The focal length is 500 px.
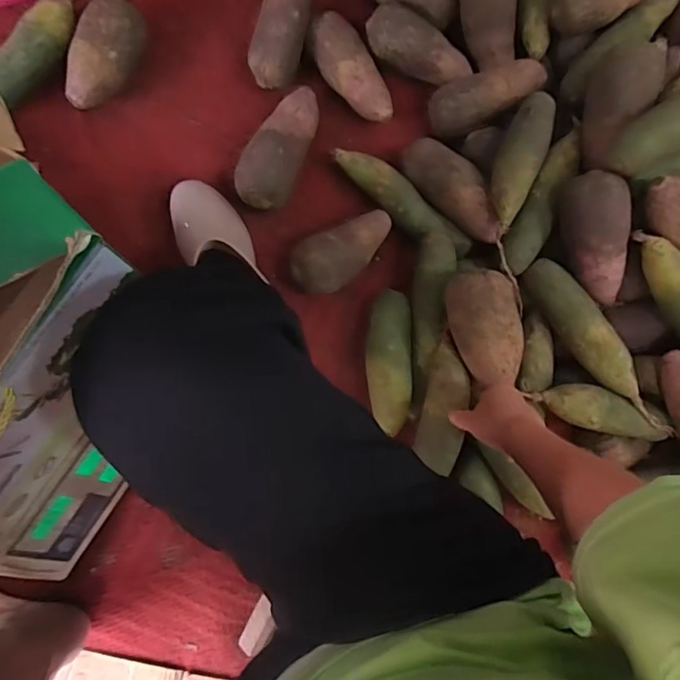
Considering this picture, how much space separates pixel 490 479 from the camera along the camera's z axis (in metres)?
0.67

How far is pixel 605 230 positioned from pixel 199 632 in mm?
716

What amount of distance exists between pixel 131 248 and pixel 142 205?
0.07 metres

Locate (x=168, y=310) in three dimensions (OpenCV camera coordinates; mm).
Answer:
(-85, -14, 248)

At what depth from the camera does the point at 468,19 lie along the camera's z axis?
2.294 feet

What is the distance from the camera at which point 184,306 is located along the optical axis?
0.25 metres

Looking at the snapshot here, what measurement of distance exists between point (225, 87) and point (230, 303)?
546mm

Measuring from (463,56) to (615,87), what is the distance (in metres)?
0.22

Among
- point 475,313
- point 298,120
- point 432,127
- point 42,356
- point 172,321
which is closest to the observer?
point 172,321

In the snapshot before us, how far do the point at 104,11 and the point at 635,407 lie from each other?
0.82m

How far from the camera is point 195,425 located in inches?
10.41

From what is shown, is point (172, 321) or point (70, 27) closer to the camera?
point (172, 321)

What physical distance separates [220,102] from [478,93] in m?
0.35

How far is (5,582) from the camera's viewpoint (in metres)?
0.57

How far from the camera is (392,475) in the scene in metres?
0.36

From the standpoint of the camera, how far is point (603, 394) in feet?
2.15

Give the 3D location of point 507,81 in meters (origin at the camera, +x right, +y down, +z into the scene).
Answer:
(0.225, -0.347, 0.673)

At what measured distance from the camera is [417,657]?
280 millimetres

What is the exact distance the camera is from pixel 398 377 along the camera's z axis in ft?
2.12

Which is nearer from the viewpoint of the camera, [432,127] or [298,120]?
[298,120]

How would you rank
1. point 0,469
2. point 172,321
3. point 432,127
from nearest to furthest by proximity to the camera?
point 172,321 → point 0,469 → point 432,127

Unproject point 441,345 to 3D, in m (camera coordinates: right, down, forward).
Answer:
(0.131, 0.007, 0.647)
